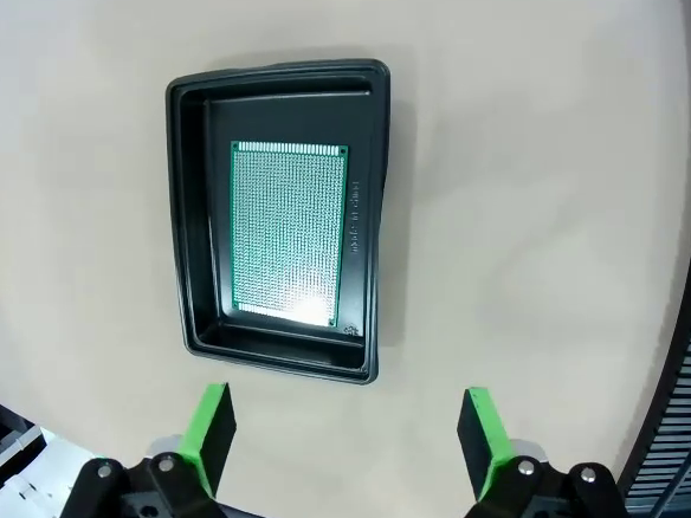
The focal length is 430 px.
Operator: Depth comparison between the spot at column 101, row 433 and the spot at column 570, row 399: which is farther?
A. the spot at column 570, row 399
B. the spot at column 101, row 433
Robot: B
Operator: Estimate the real-world distance between the spot at column 533, row 196 and the spot at column 394, row 329.
A. 37.1cm
B. 21.3cm
C. 12.2cm
Robot: C
Operator: How far away does the spot at column 508, row 367 sit from the point where this was shot?
A. 5.6cm
B. 56.4cm
C. 12.1cm
D. 26.1cm
Robot: D
